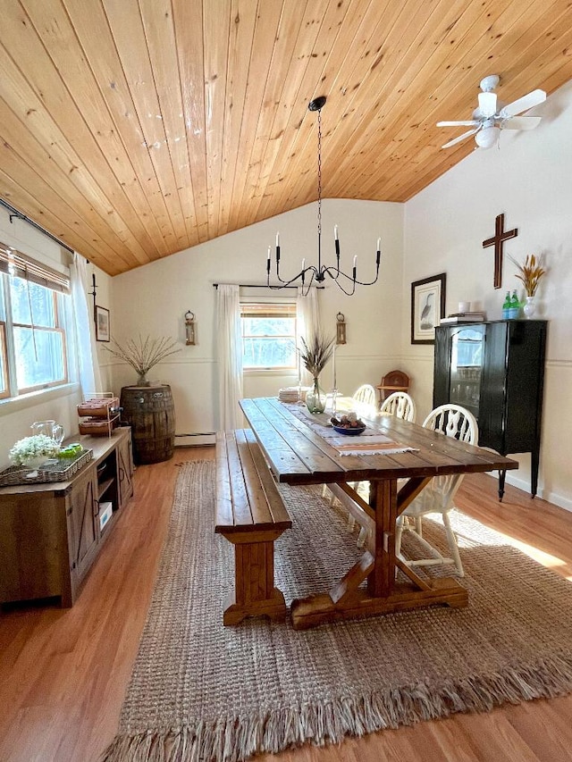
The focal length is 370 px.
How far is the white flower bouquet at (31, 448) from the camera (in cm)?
195.9
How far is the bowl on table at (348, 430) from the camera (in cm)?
204.2
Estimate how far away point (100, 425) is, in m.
2.840
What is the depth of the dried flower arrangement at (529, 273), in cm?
302.0
